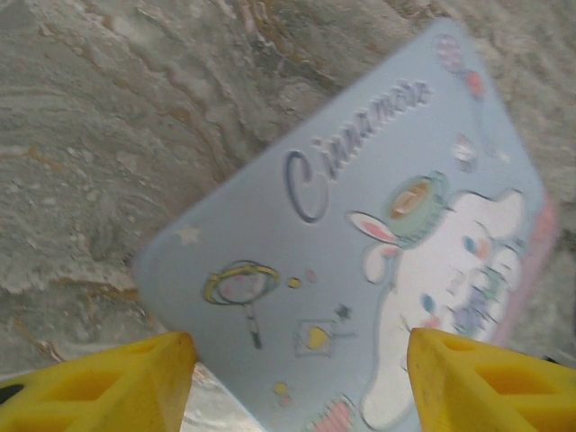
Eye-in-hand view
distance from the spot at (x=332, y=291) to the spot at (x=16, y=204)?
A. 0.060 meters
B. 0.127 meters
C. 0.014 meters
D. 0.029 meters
B.
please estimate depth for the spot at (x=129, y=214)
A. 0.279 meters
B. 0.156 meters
B.
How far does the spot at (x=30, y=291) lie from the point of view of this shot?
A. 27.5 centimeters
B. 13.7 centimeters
B.
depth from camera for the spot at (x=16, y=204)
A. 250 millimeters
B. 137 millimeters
B.
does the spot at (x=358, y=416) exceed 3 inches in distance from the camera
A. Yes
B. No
A.
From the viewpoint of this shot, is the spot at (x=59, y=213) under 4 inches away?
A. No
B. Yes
A.
